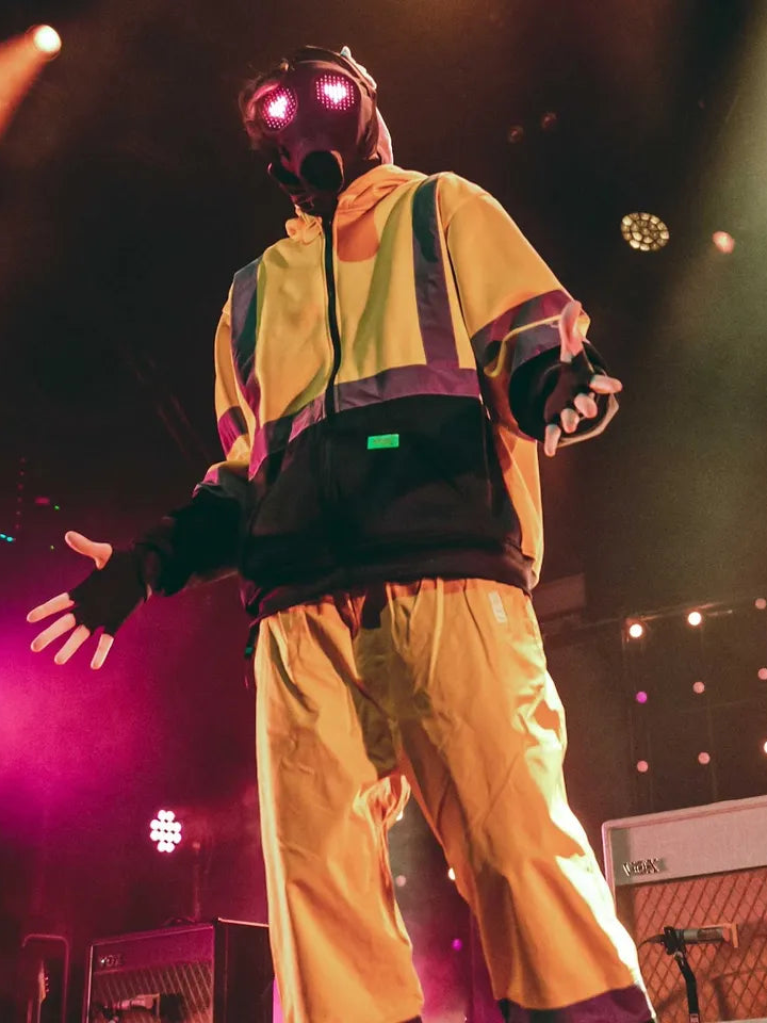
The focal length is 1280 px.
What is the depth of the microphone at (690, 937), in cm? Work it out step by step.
Opposite edges: (643, 941), (737, 937)
Physical span parallel to the image plane ≈ 29.8 cm
Span in pixels = √((737 - 643)² + (941 - 937)²) = 94 px
Distance from the camera = focal length × physical span / span in pixels = 1280 × 29.8 / 94 = 405.8 cm
